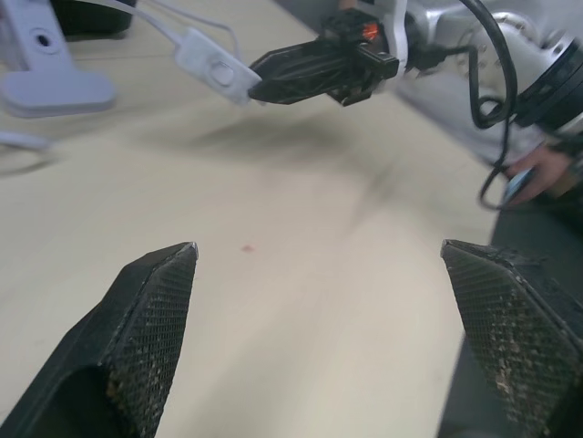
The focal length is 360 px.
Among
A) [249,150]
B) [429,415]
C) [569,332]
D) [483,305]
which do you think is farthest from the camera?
[249,150]

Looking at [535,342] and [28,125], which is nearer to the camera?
[535,342]

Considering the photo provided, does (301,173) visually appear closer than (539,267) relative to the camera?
No

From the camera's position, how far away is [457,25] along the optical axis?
272 mm

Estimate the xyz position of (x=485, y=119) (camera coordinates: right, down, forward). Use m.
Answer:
(0.158, -0.083, 0.291)

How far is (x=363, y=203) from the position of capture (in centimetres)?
32.5

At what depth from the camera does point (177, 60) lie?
232 millimetres

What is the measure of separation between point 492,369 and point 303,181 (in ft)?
0.81

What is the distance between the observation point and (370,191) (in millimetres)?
342

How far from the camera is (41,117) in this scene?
0.25 meters

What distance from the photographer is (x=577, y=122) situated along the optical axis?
279 mm

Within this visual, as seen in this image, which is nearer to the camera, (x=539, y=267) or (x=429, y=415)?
(x=539, y=267)

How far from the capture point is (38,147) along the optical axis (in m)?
0.23

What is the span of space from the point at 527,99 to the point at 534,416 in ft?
0.95

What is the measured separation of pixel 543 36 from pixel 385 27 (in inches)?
4.93

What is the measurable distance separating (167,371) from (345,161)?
0.31 metres

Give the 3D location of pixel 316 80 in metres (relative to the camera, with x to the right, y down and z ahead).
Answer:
(0.017, -0.098, 0.251)

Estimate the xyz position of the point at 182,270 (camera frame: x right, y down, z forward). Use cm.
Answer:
(-2.7, 1.3, 9.0)

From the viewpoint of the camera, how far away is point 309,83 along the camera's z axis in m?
0.25

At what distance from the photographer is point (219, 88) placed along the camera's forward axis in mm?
241

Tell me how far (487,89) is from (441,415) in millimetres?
249

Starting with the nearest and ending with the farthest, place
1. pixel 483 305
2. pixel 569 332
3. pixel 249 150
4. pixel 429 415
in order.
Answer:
pixel 569 332
pixel 483 305
pixel 429 415
pixel 249 150

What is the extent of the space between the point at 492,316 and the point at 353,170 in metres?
0.29
